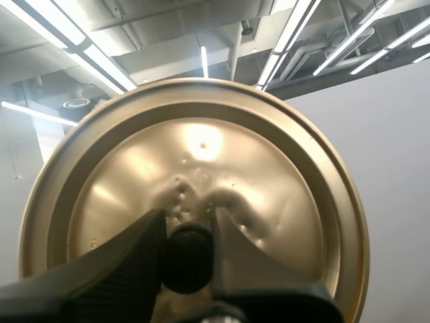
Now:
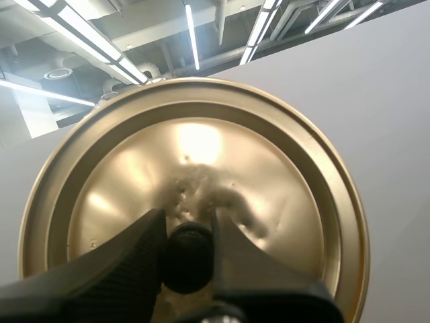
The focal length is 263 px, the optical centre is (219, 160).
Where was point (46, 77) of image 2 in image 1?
[64, 105]
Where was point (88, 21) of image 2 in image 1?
[109, 58]
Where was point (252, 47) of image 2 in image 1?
[262, 86]
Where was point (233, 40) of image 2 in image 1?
[244, 78]
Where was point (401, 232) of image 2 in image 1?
[414, 285]
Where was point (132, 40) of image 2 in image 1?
[149, 75]
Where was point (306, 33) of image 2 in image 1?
[314, 75]
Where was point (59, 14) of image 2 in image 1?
[84, 51]
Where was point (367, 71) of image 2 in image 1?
[374, 120]
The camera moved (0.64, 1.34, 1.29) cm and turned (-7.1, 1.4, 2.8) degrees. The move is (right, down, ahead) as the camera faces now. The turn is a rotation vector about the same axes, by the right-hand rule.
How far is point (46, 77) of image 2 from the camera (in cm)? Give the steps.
Same point in image 1: (64, 105)
Lens distortion: small
Corrected for the turn = (64, 105) rotated by (7.1, -1.4, -2.8) degrees = (46, 77)
Shift in x = 46 - 46 = 0 px, too small to triangulate
Depth by eye ≈ 356.3 cm
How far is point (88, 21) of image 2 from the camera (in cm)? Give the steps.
Same point in image 1: (109, 58)
Lens distortion: small
Corrected for the turn = (109, 58) rotated by (7.1, -1.4, -2.8) degrees = (89, 23)
Shift in y = 23 - 21 = 2 px, too small to triangulate
Depth by eye ≈ 231.0 cm
